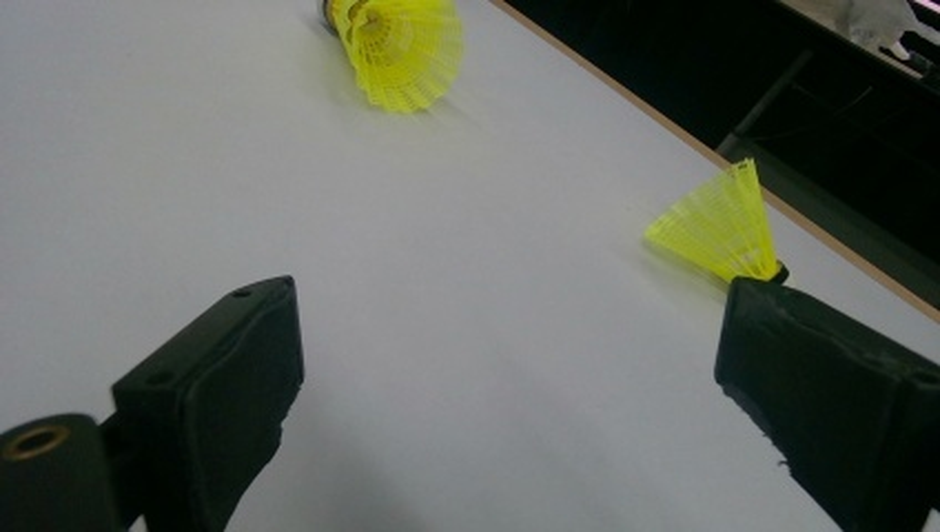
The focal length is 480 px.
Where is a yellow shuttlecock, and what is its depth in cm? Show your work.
Position in the image: (400, 34)
Edge pixels: (349, 56), (460, 56)
Size in pixels = 460 - 349 = 111 px
Actual size ≈ 6.1 cm
Distance from the camera = focal length × actual size / size in pixels = 480 × 6.1 / 111 = 26.4 cm
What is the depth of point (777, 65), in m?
1.409
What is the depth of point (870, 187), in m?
1.413
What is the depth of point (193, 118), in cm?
20.3
